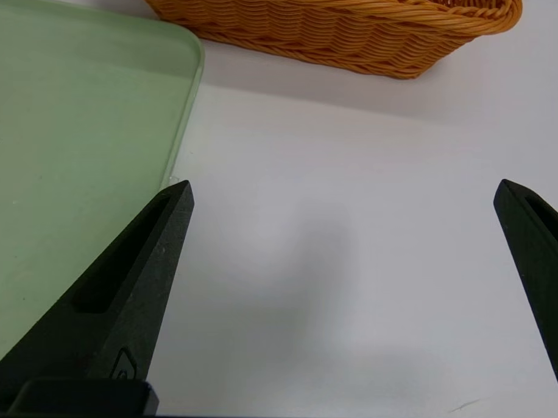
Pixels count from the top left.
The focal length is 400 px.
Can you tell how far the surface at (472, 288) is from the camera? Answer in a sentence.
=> Measured from the camera, the surface at (472, 288) is 9.9 inches away.
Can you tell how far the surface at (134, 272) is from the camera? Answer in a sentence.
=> Measured from the camera, the surface at (134, 272) is 3.2 inches away.
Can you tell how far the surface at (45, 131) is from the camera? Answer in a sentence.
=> Measured from the camera, the surface at (45, 131) is 10.9 inches away.
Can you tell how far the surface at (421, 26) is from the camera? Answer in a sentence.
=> Measured from the camera, the surface at (421, 26) is 9.9 inches away.
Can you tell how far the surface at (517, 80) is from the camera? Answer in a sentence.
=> Measured from the camera, the surface at (517, 80) is 13.4 inches away.
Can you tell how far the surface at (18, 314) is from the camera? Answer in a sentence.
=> Measured from the camera, the surface at (18, 314) is 8.8 inches away.
